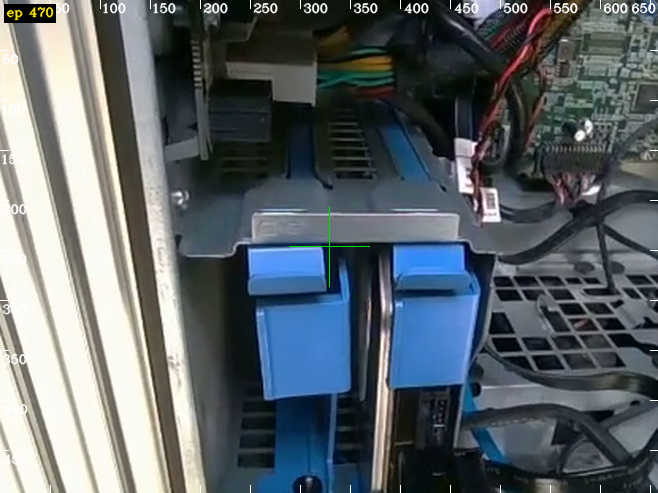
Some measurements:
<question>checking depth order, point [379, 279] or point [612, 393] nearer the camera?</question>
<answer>Point [379, 279]</answer>
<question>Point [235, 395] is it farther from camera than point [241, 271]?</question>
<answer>Yes</answer>
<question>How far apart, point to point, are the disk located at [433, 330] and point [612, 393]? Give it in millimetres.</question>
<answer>130 millimeters</answer>
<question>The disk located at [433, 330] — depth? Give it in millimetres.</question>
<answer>147 millimeters</answer>
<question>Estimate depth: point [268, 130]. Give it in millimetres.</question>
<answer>139 millimeters</answer>
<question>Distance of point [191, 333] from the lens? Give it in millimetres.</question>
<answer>135 millimeters</answer>
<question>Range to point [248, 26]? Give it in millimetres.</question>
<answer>147 millimeters</answer>
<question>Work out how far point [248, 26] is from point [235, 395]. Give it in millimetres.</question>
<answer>151 millimeters</answer>
